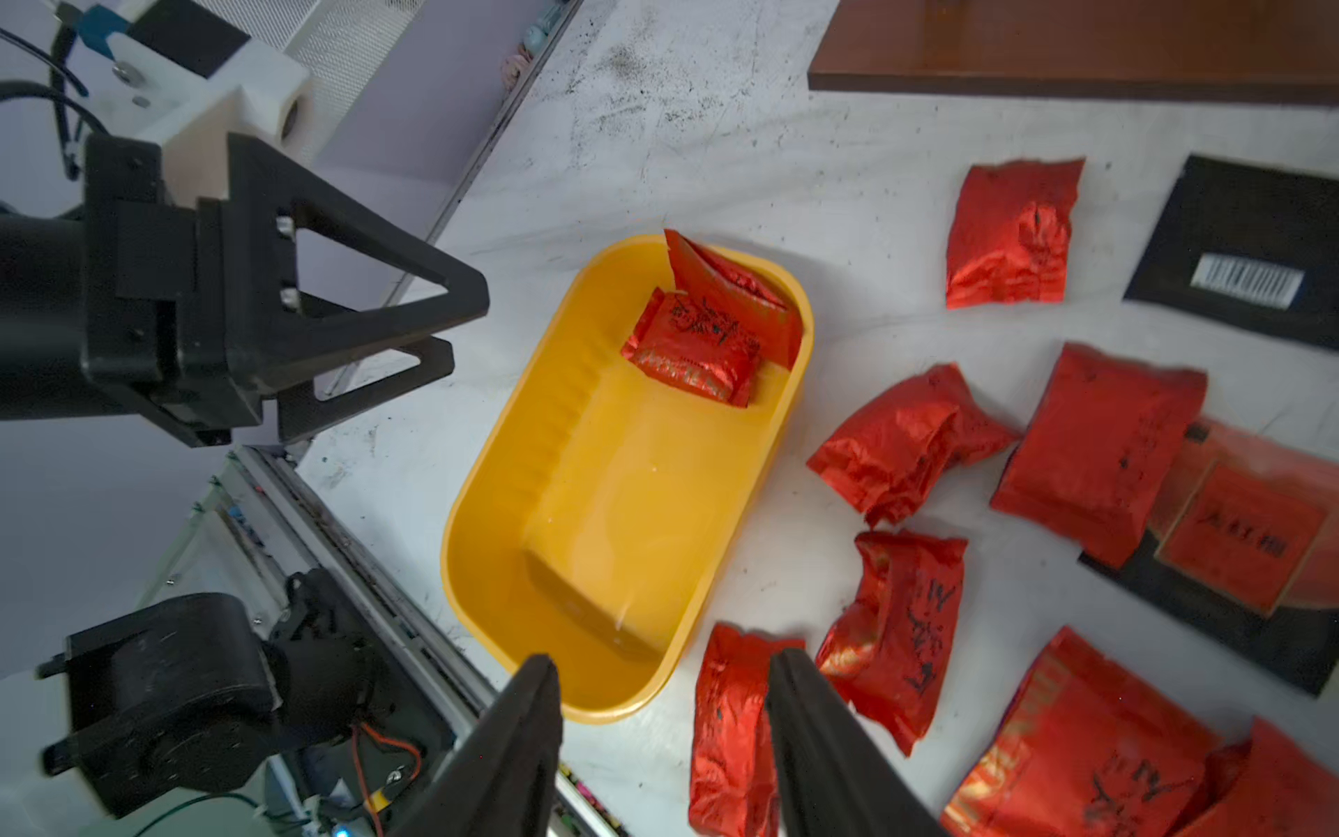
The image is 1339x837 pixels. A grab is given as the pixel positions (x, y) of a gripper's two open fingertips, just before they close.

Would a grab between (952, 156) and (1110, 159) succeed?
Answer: No

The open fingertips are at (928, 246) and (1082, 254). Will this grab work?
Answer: Yes

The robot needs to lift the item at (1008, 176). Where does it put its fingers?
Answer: [[928, 234], [1085, 239]]

